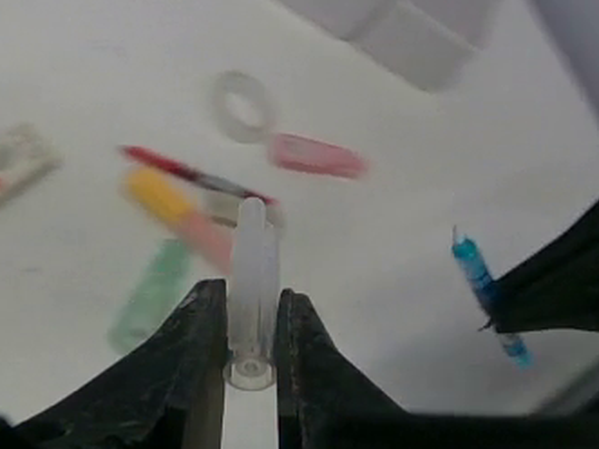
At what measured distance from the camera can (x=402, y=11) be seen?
61.3cm

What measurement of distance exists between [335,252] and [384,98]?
0.579ft

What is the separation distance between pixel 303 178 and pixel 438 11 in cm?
22.6

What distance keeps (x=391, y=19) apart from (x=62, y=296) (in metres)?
0.37

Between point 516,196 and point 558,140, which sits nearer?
point 516,196

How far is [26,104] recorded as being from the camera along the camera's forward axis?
46.3cm

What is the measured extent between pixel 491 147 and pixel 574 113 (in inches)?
6.76

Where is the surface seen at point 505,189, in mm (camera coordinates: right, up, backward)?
(199, 34, -690)

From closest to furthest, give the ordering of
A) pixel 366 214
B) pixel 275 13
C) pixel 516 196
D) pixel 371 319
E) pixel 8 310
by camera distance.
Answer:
pixel 8 310
pixel 371 319
pixel 366 214
pixel 275 13
pixel 516 196

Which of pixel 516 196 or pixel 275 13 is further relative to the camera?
pixel 516 196

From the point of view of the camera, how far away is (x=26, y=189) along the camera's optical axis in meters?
0.44

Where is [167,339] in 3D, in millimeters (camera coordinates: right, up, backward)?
(-20, -18, -108)

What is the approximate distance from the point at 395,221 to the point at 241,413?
0.720 feet

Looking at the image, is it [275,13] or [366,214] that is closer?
[366,214]

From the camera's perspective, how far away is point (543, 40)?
0.84 meters

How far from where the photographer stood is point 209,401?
10.9cm

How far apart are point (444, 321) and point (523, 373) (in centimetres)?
8.9

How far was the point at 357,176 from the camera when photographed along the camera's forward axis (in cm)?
59.4

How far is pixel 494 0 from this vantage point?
2.141 feet

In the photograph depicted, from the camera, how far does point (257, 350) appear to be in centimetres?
14.1

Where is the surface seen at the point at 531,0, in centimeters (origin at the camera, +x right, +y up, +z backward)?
(29.1, 28.1, -89.8)

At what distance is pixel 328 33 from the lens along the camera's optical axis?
2.120 ft

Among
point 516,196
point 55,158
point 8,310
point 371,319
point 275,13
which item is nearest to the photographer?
point 8,310
